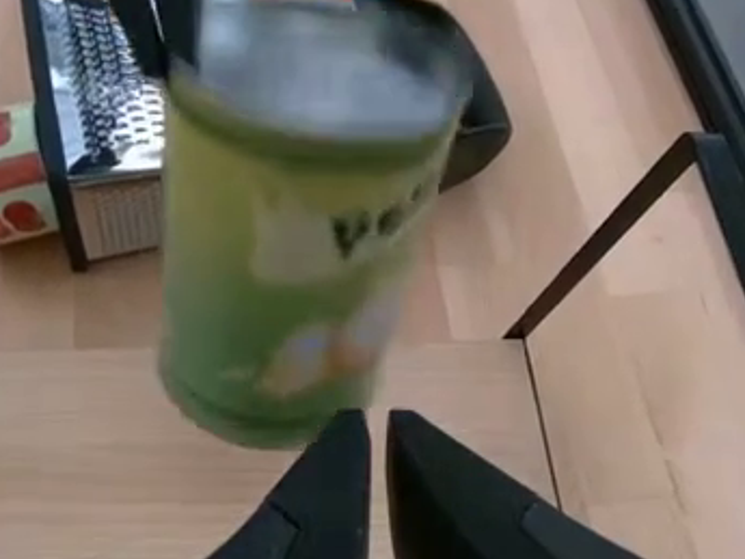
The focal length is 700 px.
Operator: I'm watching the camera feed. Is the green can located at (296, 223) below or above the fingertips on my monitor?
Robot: above
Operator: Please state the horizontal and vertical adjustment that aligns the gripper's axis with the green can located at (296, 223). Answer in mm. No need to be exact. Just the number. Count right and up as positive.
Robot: -15, 25
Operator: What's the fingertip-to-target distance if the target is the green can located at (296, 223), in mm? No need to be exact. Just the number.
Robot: 55
